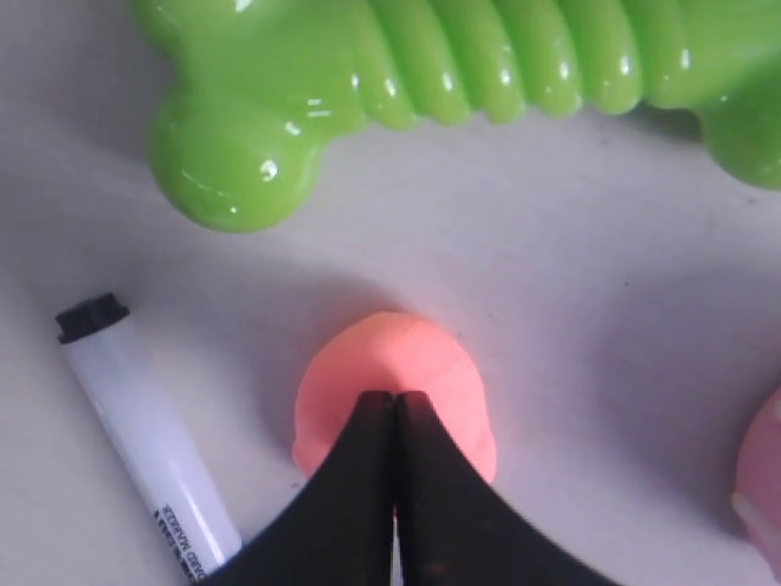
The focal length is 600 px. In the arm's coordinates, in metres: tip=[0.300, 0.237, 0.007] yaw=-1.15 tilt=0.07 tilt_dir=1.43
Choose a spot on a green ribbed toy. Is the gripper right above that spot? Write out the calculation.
Green ribbed toy: pixel (283, 76)
Where the gripper would land: (399, 382)
Offset right in the image ~ -0.021 m
Offset up in the image ~ 0.068 m
Image right, in the arm's axes = (cos(yaw), sin(yaw)) = (cos(-1.15), sin(-1.15)) = (0.408, -0.913)
Image up, in the arm's axes = (-sin(yaw), cos(yaw)) = (0.913, 0.408)
Move = offset right * image right + offset up * image up = -0.021 * (0.408, -0.913) + 0.068 * (0.913, 0.408) = (0.054, 0.047) m
Target = tip + move = (0.300, 0.237) + (0.054, 0.047) = (0.354, 0.284) m
Distance to move = sqrt(0.054**2 + 0.047**2) = 0.072 m
Lined up (within 0.02 m)? 0.072 >= 0.02, so no
